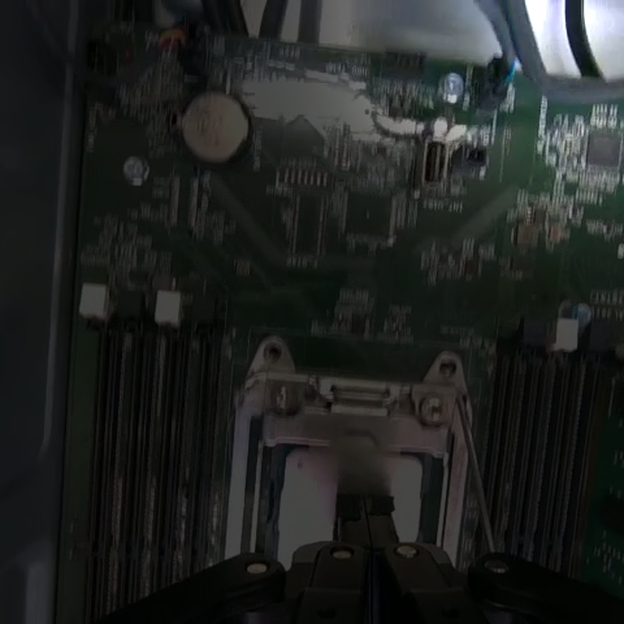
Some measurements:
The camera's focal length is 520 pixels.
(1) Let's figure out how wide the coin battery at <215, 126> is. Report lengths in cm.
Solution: ~2.1cm.
